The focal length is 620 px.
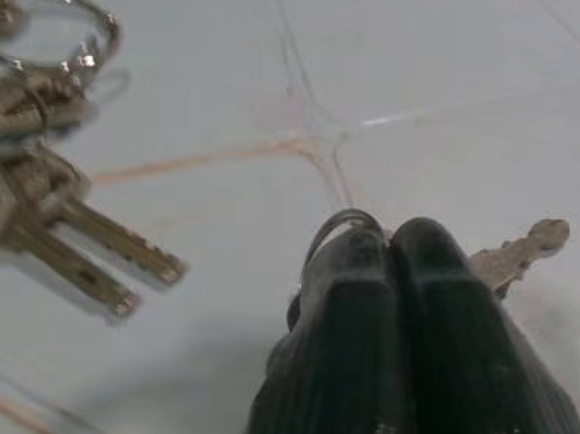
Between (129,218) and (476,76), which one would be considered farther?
(476,76)

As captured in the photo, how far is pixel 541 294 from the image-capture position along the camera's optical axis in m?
0.134

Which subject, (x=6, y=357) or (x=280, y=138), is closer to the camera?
(x=6, y=357)

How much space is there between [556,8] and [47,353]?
0.227 m

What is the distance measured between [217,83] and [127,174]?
0.150ft

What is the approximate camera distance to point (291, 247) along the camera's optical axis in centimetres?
14.1

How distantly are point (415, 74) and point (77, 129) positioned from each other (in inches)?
4.09

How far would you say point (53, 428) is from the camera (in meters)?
0.110

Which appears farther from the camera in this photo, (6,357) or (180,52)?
(180,52)

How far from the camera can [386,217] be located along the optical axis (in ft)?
0.491

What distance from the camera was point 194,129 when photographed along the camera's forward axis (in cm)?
16.8

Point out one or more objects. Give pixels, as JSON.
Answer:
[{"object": "ring", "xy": [517, 254]}]

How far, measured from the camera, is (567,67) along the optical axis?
20.9 centimetres

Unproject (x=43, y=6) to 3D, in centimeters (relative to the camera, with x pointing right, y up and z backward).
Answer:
(-7.9, 6.8, -20.3)

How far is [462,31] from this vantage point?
0.725 feet

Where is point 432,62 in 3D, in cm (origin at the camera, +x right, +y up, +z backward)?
(4.8, 5.2, -20.3)

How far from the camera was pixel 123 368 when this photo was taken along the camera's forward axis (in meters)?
0.118

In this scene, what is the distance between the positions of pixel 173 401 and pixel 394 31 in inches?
6.10
